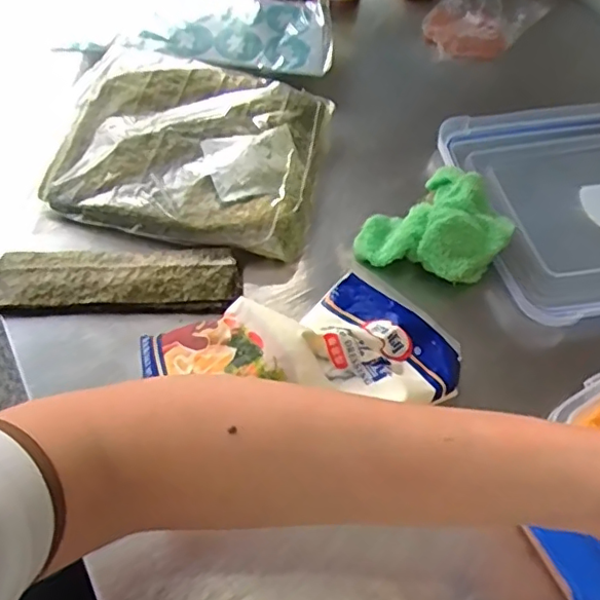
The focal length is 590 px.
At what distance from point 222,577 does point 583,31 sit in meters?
0.819

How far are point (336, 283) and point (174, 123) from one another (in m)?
0.220

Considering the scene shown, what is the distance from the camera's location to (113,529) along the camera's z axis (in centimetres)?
26.5

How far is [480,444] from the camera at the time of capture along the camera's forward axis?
0.795 feet

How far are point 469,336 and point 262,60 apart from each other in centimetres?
36.7

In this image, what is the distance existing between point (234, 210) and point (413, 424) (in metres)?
0.316

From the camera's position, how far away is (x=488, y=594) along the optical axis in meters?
0.378

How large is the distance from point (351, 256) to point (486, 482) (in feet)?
0.999

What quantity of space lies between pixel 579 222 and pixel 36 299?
1.628 ft

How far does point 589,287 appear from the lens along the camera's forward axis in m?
0.531

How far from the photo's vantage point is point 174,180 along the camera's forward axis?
0.527m

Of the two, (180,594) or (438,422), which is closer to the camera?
(438,422)

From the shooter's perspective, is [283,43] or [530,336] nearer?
[530,336]

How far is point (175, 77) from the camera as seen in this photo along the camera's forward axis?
589mm

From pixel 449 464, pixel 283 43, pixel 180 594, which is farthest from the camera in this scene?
pixel 283 43

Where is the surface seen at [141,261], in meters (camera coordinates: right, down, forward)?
(-0.133, -0.032, 0.497)

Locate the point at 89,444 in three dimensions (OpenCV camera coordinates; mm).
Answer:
(-86, 59, 243)

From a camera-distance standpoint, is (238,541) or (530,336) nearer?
(238,541)

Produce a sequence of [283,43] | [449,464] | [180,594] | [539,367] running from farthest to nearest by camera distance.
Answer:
1. [283,43]
2. [539,367]
3. [180,594]
4. [449,464]

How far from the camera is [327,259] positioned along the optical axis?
52.2cm

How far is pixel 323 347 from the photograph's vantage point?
426 mm

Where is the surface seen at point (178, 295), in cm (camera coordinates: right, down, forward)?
(-9.8, -0.4, 48.0)

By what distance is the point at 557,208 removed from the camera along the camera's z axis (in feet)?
1.895
